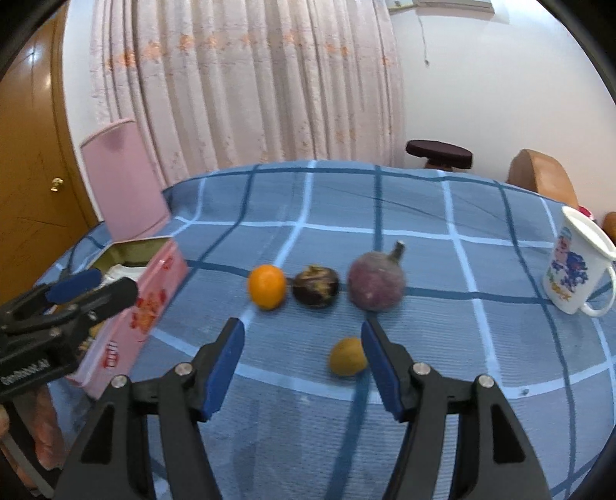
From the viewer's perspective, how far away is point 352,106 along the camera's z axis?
1.484 m

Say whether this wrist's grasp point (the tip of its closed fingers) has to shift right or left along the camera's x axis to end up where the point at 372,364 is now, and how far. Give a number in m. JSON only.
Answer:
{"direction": "right", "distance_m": 0.030}

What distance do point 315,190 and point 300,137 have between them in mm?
1112

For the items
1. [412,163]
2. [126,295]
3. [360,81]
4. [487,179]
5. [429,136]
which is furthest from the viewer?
[412,163]

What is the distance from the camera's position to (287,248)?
0.281 m

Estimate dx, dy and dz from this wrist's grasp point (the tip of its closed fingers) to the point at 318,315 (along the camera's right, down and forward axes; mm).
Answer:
(14, 8, 68)

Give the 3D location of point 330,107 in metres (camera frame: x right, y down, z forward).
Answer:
(0.197, -1.053, 1.327)

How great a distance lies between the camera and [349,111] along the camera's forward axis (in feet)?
4.834

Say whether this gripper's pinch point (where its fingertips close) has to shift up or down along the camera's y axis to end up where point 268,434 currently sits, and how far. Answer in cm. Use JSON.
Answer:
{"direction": "down", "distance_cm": 7.3}

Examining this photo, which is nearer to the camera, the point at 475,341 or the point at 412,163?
the point at 475,341

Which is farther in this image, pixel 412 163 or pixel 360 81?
pixel 412 163

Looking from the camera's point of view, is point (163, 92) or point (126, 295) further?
point (163, 92)

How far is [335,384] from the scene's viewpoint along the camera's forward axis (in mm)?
146

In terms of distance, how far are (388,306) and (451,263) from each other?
4.56 inches

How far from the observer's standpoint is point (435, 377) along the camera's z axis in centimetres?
6.6

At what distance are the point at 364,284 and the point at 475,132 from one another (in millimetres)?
2443

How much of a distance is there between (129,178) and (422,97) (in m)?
2.513

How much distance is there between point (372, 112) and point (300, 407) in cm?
215.0

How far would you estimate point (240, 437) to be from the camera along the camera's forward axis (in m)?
0.119

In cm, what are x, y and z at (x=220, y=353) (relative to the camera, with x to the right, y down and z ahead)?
(-3.2, 3.6, 8.6)

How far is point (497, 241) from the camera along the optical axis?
0.235 metres

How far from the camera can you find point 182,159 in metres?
0.889

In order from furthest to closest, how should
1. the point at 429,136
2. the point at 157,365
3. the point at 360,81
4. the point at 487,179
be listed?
the point at 429,136
the point at 360,81
the point at 487,179
the point at 157,365

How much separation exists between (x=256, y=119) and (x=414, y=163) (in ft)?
5.869

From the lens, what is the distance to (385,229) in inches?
11.40

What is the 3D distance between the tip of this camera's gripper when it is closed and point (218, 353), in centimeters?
5.6

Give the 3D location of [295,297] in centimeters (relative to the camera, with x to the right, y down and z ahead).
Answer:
(-0.5, 3.0, 20.6)
